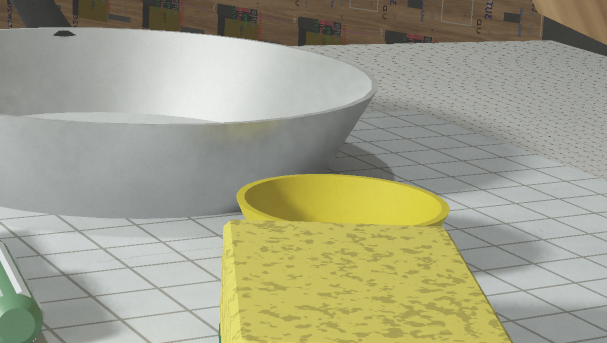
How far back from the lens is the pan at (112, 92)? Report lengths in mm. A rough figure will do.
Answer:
796 millimetres.
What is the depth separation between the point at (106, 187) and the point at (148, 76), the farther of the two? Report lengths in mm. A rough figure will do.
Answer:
199 millimetres.
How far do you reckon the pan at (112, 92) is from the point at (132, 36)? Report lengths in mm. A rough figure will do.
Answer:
34 millimetres.
